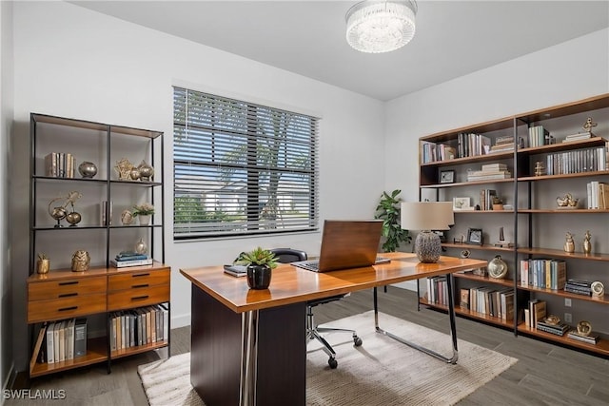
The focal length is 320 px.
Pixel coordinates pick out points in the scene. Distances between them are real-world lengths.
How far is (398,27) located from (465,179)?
7.52 ft

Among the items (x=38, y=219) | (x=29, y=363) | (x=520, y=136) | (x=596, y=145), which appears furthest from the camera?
(x=520, y=136)

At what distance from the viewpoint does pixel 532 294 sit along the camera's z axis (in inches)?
130

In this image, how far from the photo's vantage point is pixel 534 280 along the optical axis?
3.08 m

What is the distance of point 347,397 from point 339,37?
308 cm

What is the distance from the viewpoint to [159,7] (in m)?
2.73

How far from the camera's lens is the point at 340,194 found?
454 centimetres

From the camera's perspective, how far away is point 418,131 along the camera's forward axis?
183 inches

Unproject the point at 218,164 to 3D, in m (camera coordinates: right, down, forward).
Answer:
(-0.93, -0.42, 3.49)

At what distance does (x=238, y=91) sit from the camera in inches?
142

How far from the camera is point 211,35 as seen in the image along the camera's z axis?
3182mm

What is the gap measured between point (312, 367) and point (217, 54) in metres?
3.15

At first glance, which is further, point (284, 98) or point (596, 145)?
point (284, 98)

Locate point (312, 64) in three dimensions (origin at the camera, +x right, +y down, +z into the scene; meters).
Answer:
(0.10, -1.63, 3.81)

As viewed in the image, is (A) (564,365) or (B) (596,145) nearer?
(A) (564,365)

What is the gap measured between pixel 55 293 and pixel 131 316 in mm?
535

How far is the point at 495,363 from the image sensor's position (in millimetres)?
2428

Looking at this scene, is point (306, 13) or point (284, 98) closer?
point (306, 13)

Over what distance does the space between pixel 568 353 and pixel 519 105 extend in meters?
2.50

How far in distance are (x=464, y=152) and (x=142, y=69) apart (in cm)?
348

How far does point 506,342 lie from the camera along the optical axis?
9.36ft

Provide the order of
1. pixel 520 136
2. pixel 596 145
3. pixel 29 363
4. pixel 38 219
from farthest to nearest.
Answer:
pixel 520 136, pixel 596 145, pixel 38 219, pixel 29 363

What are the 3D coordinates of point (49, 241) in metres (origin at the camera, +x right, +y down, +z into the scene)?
(-1.98, 0.29, 2.51)
